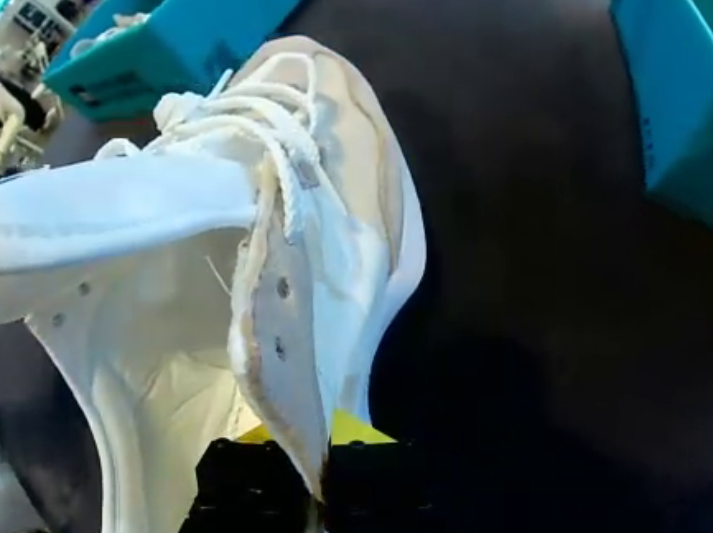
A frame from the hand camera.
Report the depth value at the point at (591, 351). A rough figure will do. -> approx. 184 mm
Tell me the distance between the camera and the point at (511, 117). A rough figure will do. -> approx. 244 mm
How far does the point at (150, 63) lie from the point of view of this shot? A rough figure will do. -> approx. 257 mm
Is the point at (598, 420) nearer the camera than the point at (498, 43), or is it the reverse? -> the point at (598, 420)
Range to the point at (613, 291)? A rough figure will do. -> approx. 190 mm
